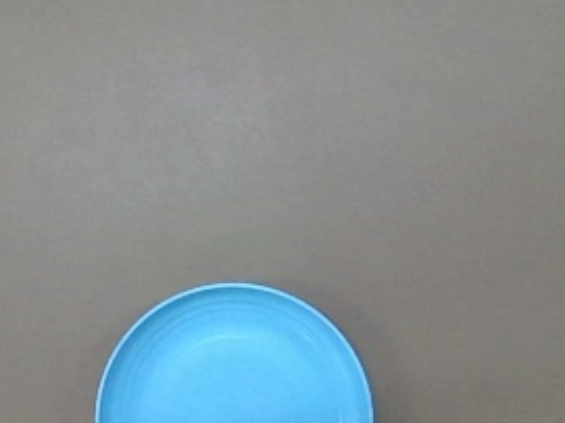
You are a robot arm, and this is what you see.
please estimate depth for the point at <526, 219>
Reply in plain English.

Relative to the camera, the point at <526, 219> sits at a depth of 61.1 cm.

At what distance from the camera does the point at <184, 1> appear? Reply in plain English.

The distance from the camera to the point at <184, 1> comes out to 60.0 cm.

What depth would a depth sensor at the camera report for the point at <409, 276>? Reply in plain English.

From where the picture was taken, the point at <409, 276> is about 60.5 cm away.

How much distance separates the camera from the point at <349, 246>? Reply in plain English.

The estimated depth of the point at <349, 246> from the camera is 60.2 cm.

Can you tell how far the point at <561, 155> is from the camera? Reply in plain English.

The point at <561, 155> is at a depth of 61.5 cm.

